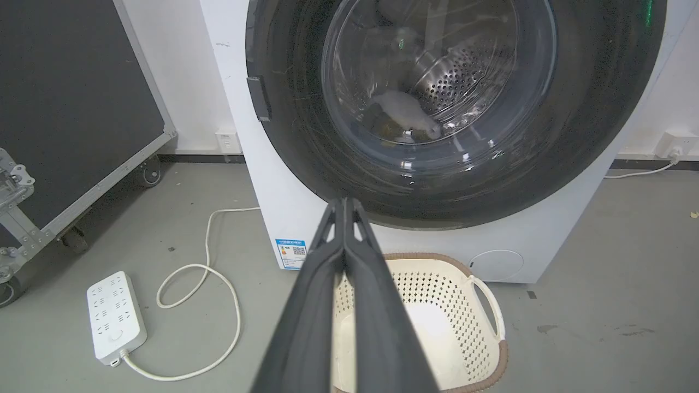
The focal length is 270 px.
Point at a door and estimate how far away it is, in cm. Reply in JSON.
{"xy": [284, 142], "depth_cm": 41.0}
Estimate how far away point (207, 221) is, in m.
0.883
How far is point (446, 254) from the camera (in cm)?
56.6
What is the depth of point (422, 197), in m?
0.434
